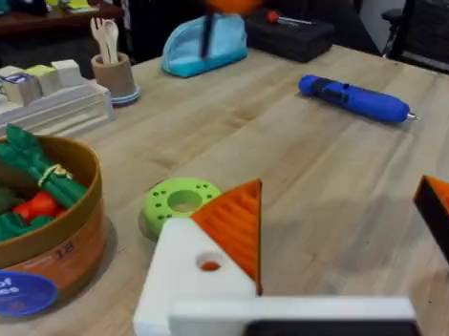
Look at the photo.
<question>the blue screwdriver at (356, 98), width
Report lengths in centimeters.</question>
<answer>4.6 centimeters</answer>
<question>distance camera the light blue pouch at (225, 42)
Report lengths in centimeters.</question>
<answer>74.5 centimeters</answer>
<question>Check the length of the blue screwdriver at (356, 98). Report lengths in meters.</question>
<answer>0.220 meters</answer>
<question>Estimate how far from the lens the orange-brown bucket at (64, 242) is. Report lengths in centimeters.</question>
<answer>25.9 centimeters</answer>
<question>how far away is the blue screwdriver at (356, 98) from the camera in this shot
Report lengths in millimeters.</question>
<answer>611 millimeters</answer>
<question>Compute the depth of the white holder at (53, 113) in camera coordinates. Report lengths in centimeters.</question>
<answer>48.0 centimeters</answer>
